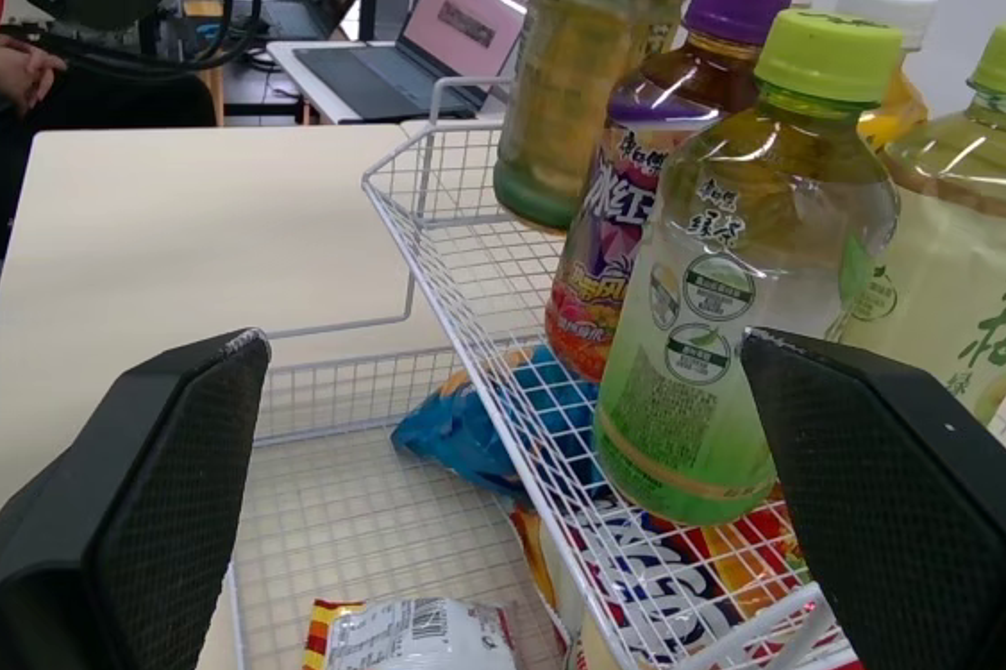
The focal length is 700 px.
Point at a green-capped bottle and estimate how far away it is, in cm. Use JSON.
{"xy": [776, 211], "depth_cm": 18.7}
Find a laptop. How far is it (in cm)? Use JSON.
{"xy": [374, 72], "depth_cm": 136.0}
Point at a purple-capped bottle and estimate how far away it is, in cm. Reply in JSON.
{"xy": [695, 84], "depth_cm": 24.5}
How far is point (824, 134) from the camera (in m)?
0.184
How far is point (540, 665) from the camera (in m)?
0.324
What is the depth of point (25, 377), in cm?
45.6
